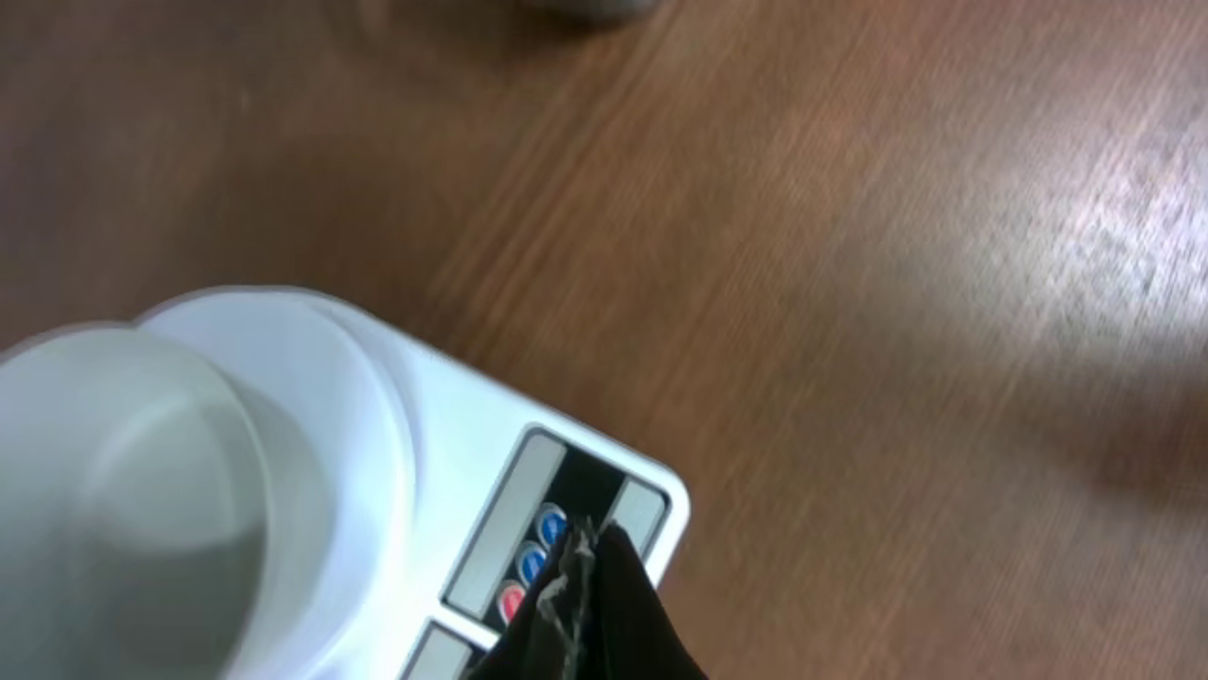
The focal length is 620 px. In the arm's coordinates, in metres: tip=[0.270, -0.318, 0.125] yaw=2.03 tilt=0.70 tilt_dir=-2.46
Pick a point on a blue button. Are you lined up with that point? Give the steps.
Blue button: pixel (552, 518)
Where the gripper would land if lowered straight down: (663, 515)
Error right in the image ≈ -0.037 m
Error up in the image ≈ -0.001 m
Image right, in the arm's axes = (cos(yaw), sin(yaw)) = (cos(2.03), sin(2.03)) = (-0.443, 0.896)
Image up, in the arm's axes = (-sin(yaw), cos(yaw)) = (-0.896, -0.443)
Move = error right × image right + error up × image up = -0.037 × (-0.443, 0.896) + (-0.001) × (-0.896, -0.443) = (0.017, -0.033) m
New position = tip + move = (0.270, -0.318) + (0.017, -0.033) = (0.287, -0.351) m
Distance to move = √(0.017² + (-0.033)²) = 0.037 m
Lined up (within 0.02 m)? 0.037 ≥ 0.02, so no
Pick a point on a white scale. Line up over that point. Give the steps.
White scale: pixel (510, 469)
Where the gripper would land if lowered straight down: (663, 515)
Error right in the image ≈ -0.051 m
Error up in the image ≈ 0.015 m
Image right, in the arm's axes = (cos(yaw), sin(yaw)) = (cos(2.03), sin(2.03)) = (-0.443, 0.896)
Image up, in the arm's axes = (-sin(yaw), cos(yaw)) = (-0.896, -0.443)
Move = error right × image right + error up × image up = -0.051 × (-0.443, 0.896) + 0.015 × (-0.896, -0.443) = (0.009, -0.052) m
New position = tip + move = (0.270, -0.318) + (0.009, -0.052) = (0.279, -0.370) m
Distance to move = √(0.009² + (-0.052)²) = 0.053 m
Lined up already (within 0.02 m)? 0.053 ≥ 0.02, so no
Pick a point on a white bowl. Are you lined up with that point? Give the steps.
White bowl: pixel (136, 503)
Where the gripper would land if lowered straight down: (663, 515)
Error right in the image ≈ -0.178 m
Error up in the image ≈ 0.002 m
Image right, in the arm's axes = (cos(yaw), sin(yaw)) = (cos(2.03), sin(2.03)) = (-0.443, 0.896)
Image up, in the arm's axes = (-sin(yaw), cos(yaw)) = (-0.896, -0.443)
Move = error right × image right + error up × image up = -0.178 × (-0.443, 0.896) + 0.002 × (-0.896, -0.443) = (0.077, -0.160) m
New position = tip + move = (0.270, -0.318) + (0.077, -0.160) = (0.347, -0.478) m
Distance to move = √(0.077² + (-0.160)²) = 0.178 m
Lined up (within 0.02 m)? 0.178 ≥ 0.02, so no
